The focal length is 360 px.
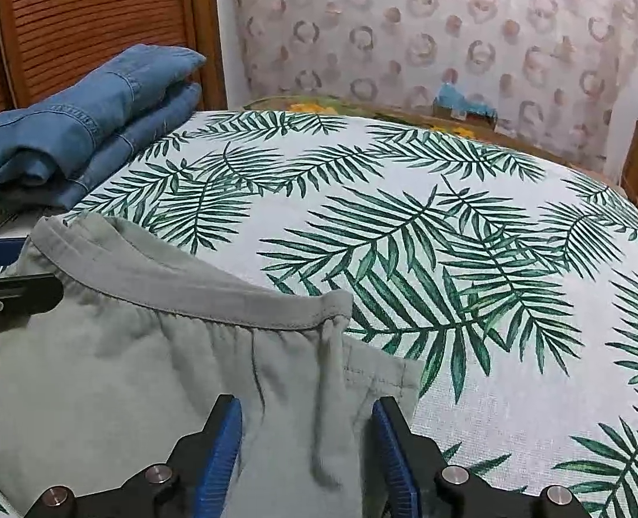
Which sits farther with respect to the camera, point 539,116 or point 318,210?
point 539,116

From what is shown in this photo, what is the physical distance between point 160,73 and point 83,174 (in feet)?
0.484

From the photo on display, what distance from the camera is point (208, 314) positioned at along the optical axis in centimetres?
15.4

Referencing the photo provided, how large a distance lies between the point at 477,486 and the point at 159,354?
0.129m

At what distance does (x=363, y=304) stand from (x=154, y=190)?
0.195 m

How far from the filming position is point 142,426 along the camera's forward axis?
117mm

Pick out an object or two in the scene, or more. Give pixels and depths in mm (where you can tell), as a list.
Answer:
- pants (104, 384): 127 mm
- slatted wooden wardrobe (74, 2)

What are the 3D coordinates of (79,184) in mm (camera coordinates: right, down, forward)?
(-199, -71, 260)

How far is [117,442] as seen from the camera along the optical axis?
0.110 meters

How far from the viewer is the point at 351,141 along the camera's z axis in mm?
334

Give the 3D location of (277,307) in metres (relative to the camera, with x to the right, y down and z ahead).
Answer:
(-0.017, 0.020, 0.153)

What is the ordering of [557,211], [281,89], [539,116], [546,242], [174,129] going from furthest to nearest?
[281,89]
[539,116]
[174,129]
[557,211]
[546,242]

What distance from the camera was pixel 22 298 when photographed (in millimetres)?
134

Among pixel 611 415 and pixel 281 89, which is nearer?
pixel 611 415

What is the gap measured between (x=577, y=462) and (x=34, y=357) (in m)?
0.237

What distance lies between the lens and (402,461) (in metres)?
0.081

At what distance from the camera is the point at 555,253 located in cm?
20.9

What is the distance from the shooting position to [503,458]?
0.110 metres
